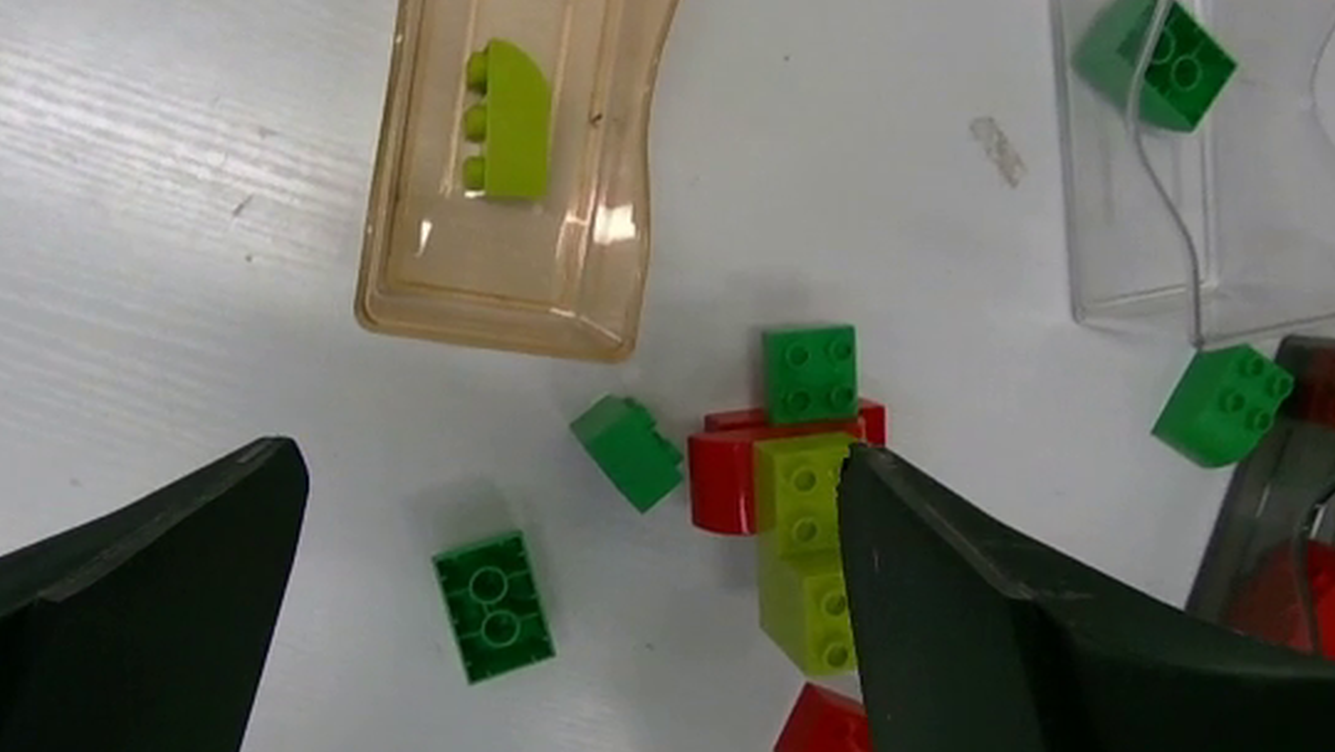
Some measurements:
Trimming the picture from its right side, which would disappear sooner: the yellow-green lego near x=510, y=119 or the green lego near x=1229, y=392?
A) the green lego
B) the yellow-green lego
A
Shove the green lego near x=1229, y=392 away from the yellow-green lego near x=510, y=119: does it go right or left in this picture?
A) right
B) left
A
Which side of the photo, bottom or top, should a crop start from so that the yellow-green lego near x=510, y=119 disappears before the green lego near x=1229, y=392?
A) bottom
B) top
B
